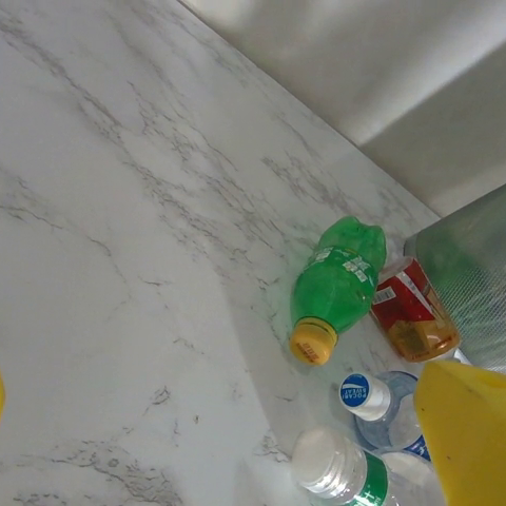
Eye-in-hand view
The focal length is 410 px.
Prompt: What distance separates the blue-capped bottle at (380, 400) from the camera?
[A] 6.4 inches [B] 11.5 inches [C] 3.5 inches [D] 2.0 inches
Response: [B]

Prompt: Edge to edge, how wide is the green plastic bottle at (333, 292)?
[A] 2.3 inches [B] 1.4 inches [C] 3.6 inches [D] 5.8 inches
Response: [A]

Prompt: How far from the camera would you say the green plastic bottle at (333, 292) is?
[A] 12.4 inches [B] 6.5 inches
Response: [A]

